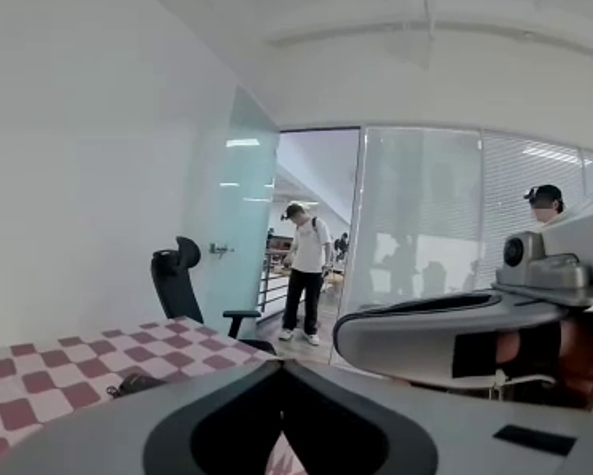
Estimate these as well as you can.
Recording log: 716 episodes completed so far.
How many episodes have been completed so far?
716 episodes
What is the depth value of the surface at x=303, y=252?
2.75 m
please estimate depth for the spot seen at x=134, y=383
0.36 m
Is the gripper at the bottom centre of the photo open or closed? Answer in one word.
Closed
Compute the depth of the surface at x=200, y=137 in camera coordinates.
1.57 m
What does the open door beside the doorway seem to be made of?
Frosted or tinted glass
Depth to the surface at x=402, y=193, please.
2.08 m
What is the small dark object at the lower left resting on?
A red and white checkered surface
